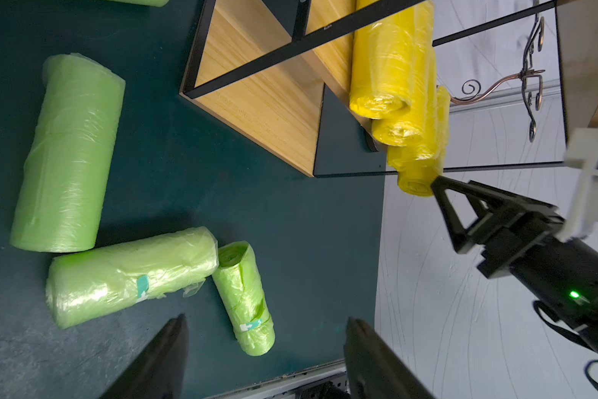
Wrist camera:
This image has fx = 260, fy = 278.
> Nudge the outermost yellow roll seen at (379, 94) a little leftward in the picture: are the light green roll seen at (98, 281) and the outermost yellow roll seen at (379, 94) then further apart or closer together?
closer together
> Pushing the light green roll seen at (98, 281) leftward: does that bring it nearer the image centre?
no
